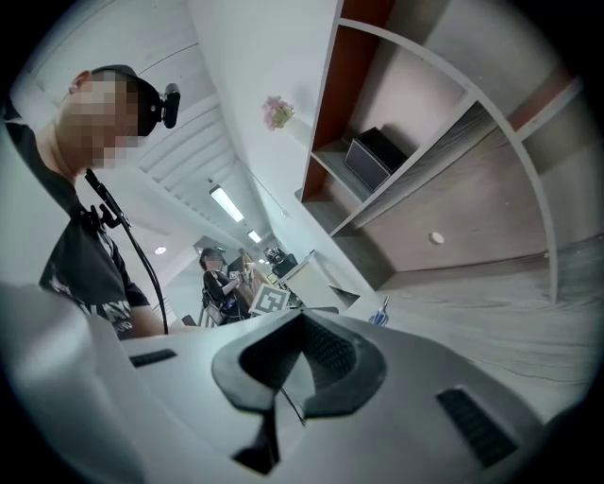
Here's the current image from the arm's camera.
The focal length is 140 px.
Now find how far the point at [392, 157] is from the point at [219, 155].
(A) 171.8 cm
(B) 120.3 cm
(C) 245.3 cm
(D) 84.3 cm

(A) 171.8 cm

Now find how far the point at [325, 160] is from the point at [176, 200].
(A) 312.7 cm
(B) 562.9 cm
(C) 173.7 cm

(C) 173.7 cm

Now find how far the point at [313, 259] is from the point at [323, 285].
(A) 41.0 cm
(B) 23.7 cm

(B) 23.7 cm

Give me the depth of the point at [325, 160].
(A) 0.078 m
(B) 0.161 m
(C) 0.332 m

(C) 0.332 m

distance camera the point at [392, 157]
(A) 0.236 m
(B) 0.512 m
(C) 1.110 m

(A) 0.236 m

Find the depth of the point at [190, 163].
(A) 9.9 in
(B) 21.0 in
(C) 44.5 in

(C) 44.5 in

